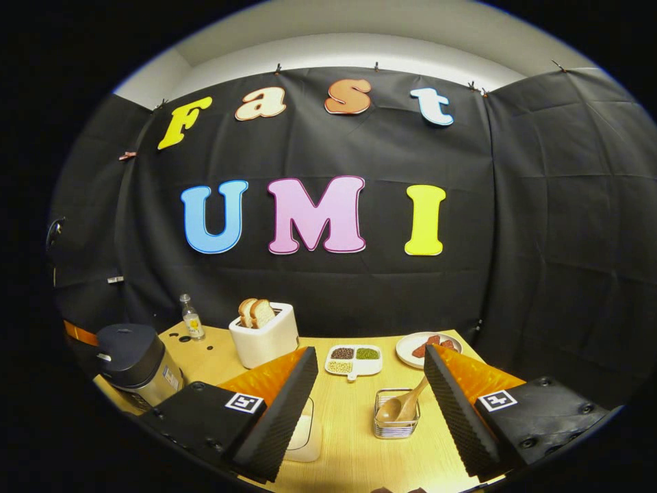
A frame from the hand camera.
[request] Relative to the camera, is the point at <352, 405> nearer than the point at <519, 148>?
[reply] Yes
[request] How far is the point at <409, 168> from where the picture was taken in millimeters? Digits only.
[reply] 806
[request] How far into the scene is the point at <400, 106>, counting from the camera in millimeters? Digits only.
[reply] 786
[request] Estimate the distance that separates the point at <247, 268> and the point at <426, 228>. Report lengths in millimeters. Digits only.
[reply] 727
